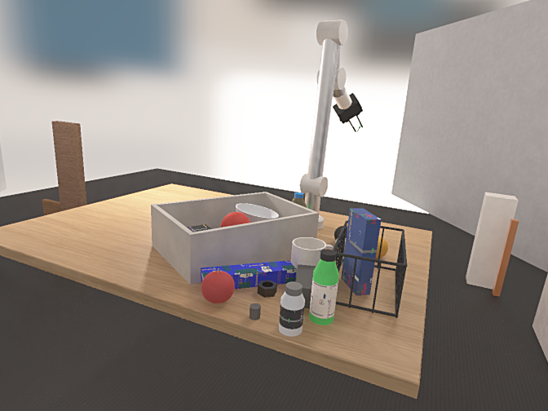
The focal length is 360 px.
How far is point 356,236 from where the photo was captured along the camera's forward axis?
0.800 metres

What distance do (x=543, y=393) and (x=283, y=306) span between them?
195.7cm

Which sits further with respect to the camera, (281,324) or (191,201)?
(191,201)

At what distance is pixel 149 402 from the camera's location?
163.5 centimetres

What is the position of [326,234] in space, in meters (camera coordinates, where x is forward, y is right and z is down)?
(1.185, 0.176, 0.096)

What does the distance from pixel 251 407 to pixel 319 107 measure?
4.430ft

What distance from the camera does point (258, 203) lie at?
1179 millimetres

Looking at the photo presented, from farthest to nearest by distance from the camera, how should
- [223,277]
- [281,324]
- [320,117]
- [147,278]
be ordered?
[320,117], [147,278], [223,277], [281,324]

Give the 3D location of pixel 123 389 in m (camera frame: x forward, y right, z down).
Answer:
(1.700, -0.703, 0.861)

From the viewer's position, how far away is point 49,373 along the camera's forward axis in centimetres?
177.1

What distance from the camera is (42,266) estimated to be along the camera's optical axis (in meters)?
0.896

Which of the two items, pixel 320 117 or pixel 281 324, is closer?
pixel 281 324

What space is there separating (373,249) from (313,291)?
0.602 ft

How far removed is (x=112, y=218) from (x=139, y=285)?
0.494 metres

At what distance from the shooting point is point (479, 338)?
2.221 m

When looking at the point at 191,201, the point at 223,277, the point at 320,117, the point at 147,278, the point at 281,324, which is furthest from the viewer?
the point at 320,117

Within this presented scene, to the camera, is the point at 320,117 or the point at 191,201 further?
the point at 320,117

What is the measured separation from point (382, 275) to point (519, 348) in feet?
6.143

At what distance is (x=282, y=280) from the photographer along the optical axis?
83.5cm

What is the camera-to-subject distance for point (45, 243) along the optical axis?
98.4 centimetres

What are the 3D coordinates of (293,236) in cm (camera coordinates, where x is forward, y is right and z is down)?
(96.3, 5.2, 8.5)

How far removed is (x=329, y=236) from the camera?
117.1 centimetres

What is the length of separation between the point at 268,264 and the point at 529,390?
184.2 centimetres
